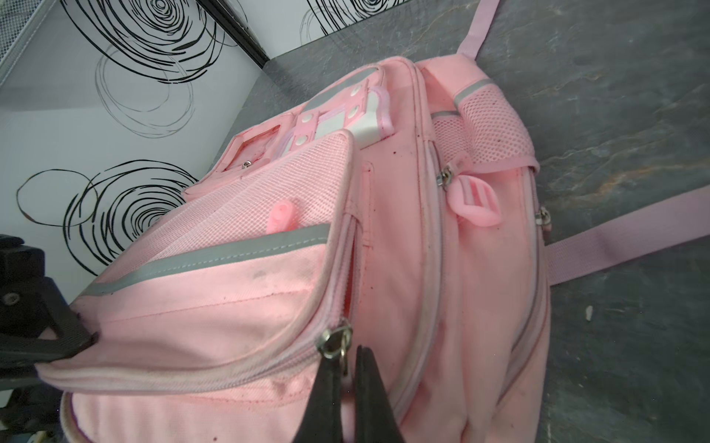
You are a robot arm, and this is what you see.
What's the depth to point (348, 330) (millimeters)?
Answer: 87
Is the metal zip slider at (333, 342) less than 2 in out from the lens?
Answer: no
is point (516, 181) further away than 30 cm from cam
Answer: no
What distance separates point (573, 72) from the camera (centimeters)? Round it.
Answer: 22
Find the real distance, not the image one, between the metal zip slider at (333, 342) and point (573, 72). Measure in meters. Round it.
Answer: 0.30
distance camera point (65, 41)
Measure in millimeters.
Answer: 509
